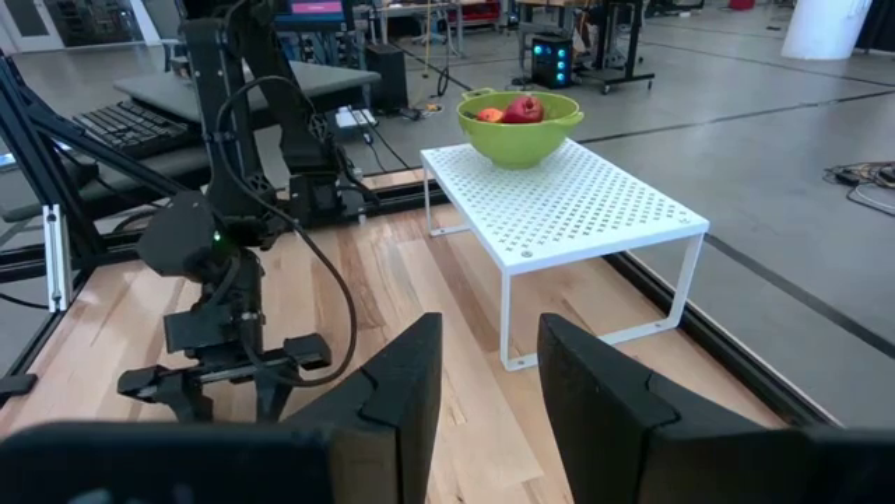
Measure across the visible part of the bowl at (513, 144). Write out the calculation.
Physical span: about 12.5 cm
Opposite edges: (462, 126), (568, 133)
Span in pixels = sqrt((568 - 462)^2 + (133 - 126)^2) = 106 px
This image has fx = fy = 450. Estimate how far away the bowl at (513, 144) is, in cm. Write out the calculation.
Depth = focal length * physical span / span in pixels = 450 * 12.5 / 106 = 53.1 cm
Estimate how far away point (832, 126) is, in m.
3.755
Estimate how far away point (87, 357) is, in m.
0.520
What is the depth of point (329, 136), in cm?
69.6
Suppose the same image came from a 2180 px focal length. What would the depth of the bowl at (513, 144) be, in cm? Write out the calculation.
Depth = focal length * physical span / span in pixels = 2180 * 12.5 / 106 = 257.1 cm
